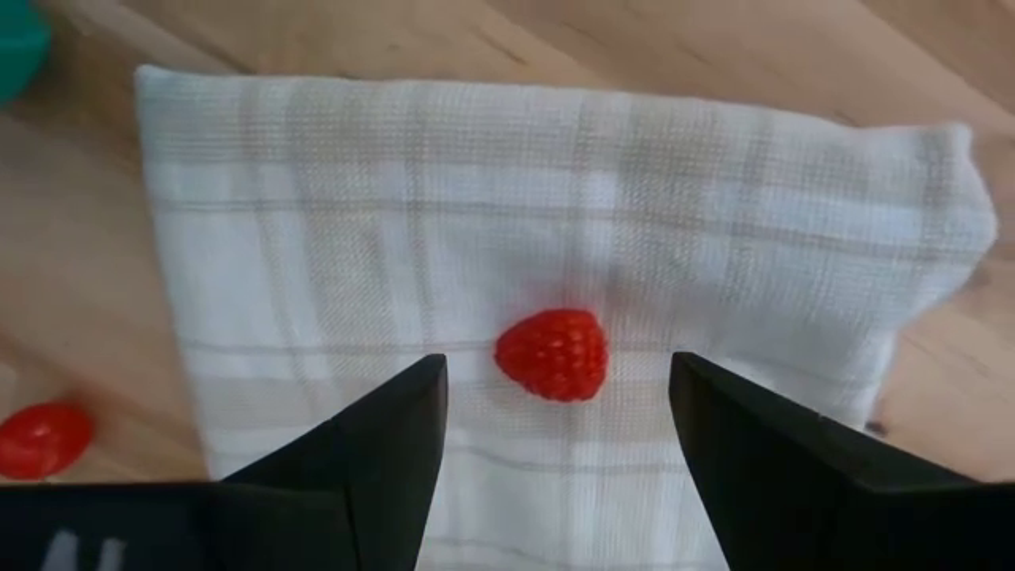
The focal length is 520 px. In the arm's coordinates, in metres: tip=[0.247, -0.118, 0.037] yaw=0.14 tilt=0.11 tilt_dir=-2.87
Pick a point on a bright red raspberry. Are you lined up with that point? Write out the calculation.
Bright red raspberry: pixel (552, 356)
Spot straight below the gripper: (568, 340)
Error right in the image ≈ -0.004 m
Error up in the image ≈ -0.005 m
Image right, in the arm's axes = (cos(yaw), sin(yaw)) = (cos(0.14), sin(0.14)) = (0.990, 0.140)
Image up, in the arm's axes = (-sin(yaw), cos(yaw)) = (-0.140, 0.990)
Move = error right × image right + error up × image up = -0.004 × (0.990, 0.140) + (-0.005) × (-0.140, 0.990) = (-0.003, -0.006) m
Target = tip + move = (0.247, -0.118) + (-0.003, -0.006) = (0.244, -0.124) m
Distance to move = √((-0.003)² + (-0.006)²) = 0.007 m
Lined up (within 0.02 m)? 0.007 < 0.02, so yes
